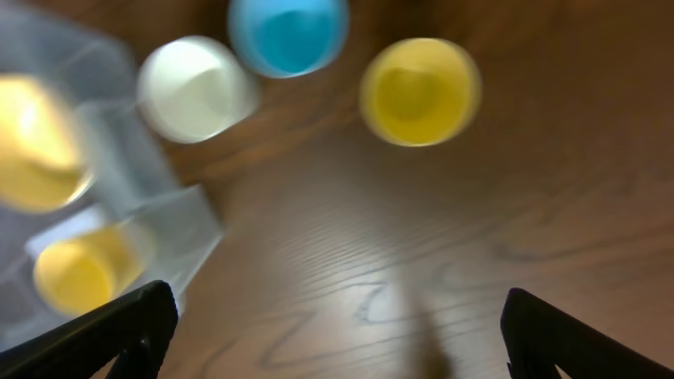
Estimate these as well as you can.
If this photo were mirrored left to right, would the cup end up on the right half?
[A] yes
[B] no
[A] yes
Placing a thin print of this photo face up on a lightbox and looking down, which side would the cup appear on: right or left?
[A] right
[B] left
[B] left
